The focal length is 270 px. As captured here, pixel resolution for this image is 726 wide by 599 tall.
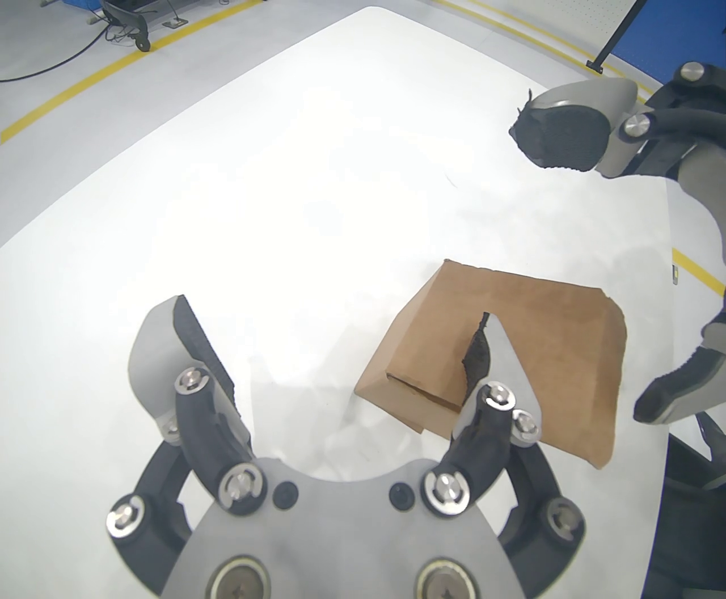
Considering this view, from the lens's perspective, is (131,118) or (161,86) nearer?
(131,118)

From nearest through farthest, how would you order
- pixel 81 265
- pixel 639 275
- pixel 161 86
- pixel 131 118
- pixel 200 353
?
pixel 200 353 → pixel 81 265 → pixel 639 275 → pixel 131 118 → pixel 161 86

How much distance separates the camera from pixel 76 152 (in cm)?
102.1

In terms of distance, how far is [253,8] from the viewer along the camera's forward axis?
5.511 feet

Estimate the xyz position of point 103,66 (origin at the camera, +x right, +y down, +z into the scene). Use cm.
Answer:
(-128.6, -125.3, 126.8)

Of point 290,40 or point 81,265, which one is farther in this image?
point 290,40

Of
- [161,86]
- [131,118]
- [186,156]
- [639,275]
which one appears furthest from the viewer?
[161,86]

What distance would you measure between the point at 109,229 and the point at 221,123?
16.4cm

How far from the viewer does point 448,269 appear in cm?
15.4

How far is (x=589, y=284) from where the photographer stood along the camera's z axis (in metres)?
0.28

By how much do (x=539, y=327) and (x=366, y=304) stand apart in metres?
0.13

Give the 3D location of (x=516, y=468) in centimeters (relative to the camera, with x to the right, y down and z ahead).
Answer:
(5.0, 4.8, 7.6)

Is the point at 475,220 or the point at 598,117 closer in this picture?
the point at 598,117

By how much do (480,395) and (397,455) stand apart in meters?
0.13

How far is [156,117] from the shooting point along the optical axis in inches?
44.94

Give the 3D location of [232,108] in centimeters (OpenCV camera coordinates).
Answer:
(-13.2, -22.6, 30.1)

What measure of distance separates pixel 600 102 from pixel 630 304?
0.30 meters

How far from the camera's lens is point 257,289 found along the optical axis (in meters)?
0.22

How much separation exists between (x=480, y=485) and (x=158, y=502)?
3.14 inches

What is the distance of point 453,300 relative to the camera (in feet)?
0.46

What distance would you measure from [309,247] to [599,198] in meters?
0.39

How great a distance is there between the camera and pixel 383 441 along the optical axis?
191 millimetres

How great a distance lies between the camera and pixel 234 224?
0.794 ft
